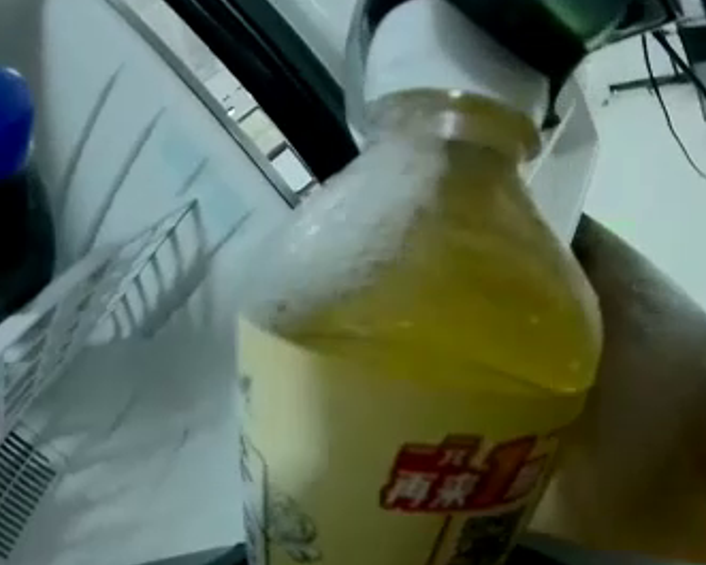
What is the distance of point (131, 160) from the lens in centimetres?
19.2

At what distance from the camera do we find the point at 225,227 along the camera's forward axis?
0.687 feet

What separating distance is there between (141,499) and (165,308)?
165 mm

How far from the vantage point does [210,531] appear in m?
0.214

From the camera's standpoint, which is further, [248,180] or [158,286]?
[158,286]

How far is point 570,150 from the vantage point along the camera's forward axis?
0.379 m

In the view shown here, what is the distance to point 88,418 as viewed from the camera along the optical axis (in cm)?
20.6

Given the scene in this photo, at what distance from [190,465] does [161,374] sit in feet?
0.306

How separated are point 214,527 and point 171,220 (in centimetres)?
26.2

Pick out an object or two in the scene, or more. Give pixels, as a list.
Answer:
- bottle (410, 389)

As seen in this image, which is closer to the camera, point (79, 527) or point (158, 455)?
point (79, 527)

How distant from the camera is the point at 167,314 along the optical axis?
0.811 feet

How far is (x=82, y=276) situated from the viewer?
0.113 m

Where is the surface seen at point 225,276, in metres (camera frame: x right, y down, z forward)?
(-0.091, -0.007, 0.227)

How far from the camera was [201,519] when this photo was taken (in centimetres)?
21.9

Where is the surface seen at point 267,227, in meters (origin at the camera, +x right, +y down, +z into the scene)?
(-0.054, -0.037, 0.208)

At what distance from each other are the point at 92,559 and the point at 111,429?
4.29 inches
